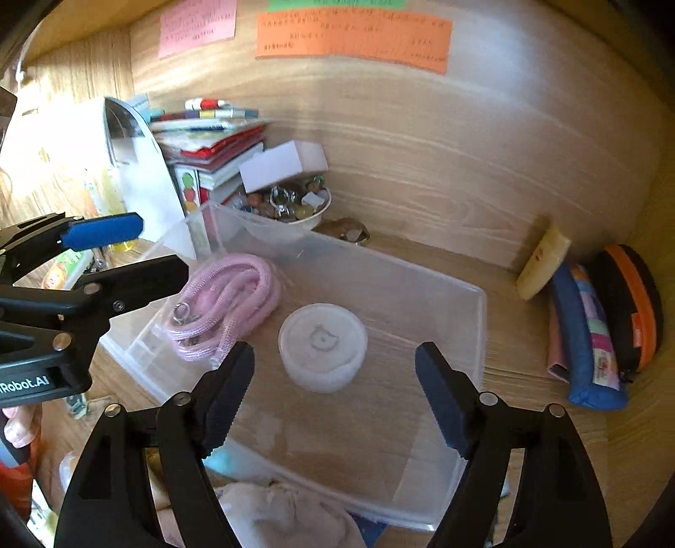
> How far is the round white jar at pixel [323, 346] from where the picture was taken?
17.9 cm
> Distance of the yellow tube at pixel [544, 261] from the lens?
22.1 cm
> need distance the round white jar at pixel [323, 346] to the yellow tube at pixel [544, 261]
25.6 cm
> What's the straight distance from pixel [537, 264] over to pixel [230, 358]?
31.2 cm
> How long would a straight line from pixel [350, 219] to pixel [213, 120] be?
19.9 cm
